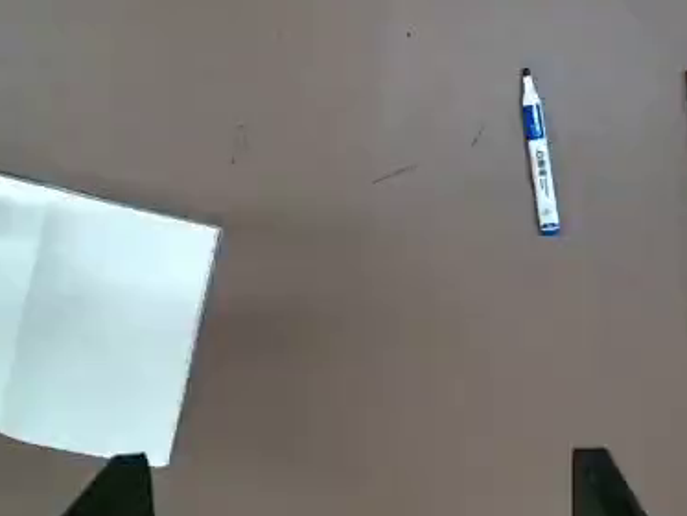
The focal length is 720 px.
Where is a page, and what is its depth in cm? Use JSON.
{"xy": [120, 279], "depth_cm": 57.8}
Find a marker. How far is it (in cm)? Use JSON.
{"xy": [535, 109], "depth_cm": 57.6}
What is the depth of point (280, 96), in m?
0.580
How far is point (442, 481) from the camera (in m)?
0.612
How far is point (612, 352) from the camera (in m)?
0.606
